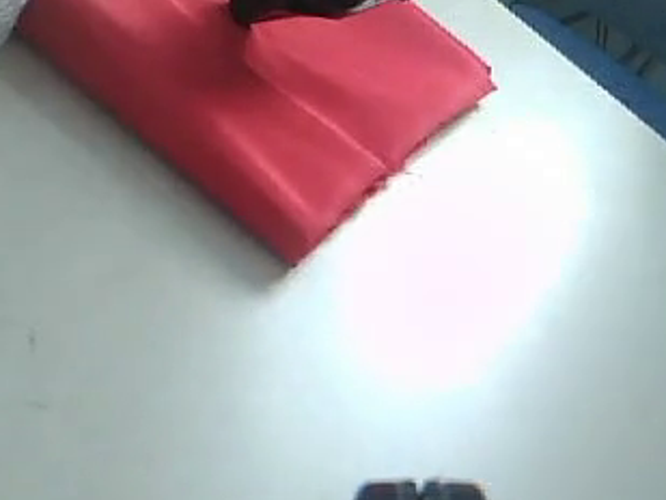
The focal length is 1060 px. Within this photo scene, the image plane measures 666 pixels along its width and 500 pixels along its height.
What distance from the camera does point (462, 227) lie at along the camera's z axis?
0.677 m

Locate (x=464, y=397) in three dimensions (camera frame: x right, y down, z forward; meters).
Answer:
(0.070, 0.079, 0.562)

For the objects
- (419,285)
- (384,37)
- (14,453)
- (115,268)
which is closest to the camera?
(14,453)

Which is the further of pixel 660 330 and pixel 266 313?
pixel 660 330

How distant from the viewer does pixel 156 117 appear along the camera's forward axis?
57.7 centimetres

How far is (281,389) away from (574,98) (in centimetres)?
49.8

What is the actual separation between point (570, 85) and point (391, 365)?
45.1cm

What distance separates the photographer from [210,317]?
0.514m

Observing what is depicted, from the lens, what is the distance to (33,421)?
430 millimetres

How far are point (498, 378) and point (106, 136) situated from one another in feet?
0.817

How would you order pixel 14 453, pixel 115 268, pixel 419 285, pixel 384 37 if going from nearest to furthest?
pixel 14 453 → pixel 115 268 → pixel 419 285 → pixel 384 37

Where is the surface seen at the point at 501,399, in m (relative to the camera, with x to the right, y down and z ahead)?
(0.093, 0.083, 0.577)

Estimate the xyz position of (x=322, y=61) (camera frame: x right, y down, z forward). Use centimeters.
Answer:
(-0.7, -12.4, 70.3)

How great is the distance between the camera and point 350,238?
24.10 inches

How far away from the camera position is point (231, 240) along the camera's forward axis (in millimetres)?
561

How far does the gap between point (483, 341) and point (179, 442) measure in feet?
0.704

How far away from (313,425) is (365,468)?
32mm

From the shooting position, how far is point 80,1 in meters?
0.590

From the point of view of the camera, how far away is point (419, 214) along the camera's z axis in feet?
2.172

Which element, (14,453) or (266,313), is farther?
(266,313)

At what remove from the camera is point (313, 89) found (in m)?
0.675

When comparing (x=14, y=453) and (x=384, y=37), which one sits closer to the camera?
(x=14, y=453)

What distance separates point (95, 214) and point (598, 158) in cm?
45.9
